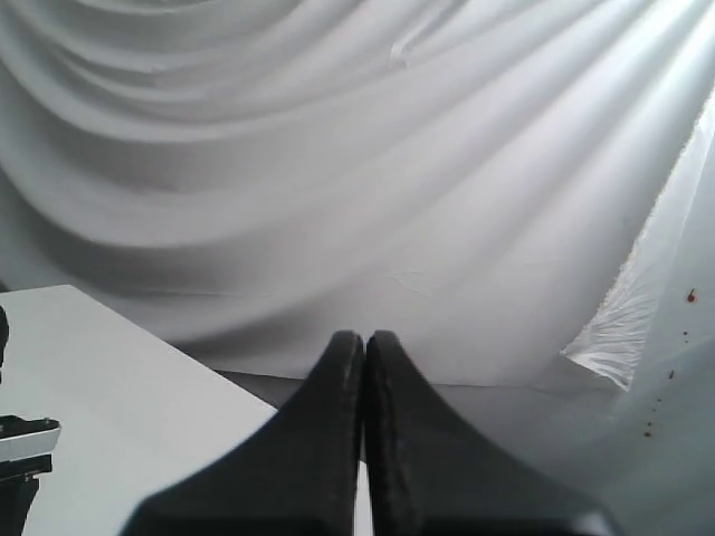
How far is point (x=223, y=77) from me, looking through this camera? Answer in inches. 45.3 inches.
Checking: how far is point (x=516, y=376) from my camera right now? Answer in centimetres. 104.5 centimetres.
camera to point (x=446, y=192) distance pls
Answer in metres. 1.040 metres.
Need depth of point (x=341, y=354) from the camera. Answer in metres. 0.109 metres.
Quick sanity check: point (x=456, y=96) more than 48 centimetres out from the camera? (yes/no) Yes.
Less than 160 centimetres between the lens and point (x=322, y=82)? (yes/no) Yes.
